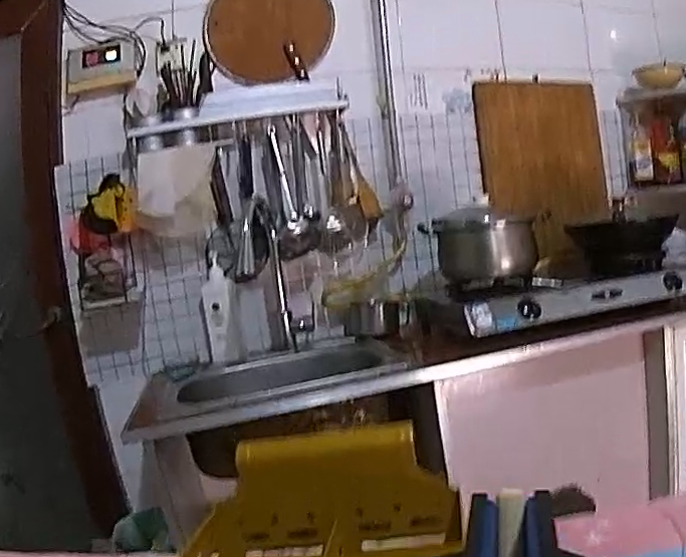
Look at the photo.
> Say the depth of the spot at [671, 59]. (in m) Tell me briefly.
The spot at [671, 59] is at a depth of 1.953 meters.
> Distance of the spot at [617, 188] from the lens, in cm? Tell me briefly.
The spot at [617, 188] is at a depth of 190.2 centimeters.
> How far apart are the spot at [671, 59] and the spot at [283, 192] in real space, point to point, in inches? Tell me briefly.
The estimated distance from the spot at [283, 192] to the spot at [671, 59] is 58.8 inches.
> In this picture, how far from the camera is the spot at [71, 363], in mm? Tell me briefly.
The spot at [71, 363] sits 1603 millimeters from the camera.
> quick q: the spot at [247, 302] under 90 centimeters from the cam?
No.
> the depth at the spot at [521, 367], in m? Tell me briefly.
The spot at [521, 367] sits 1.277 meters from the camera.
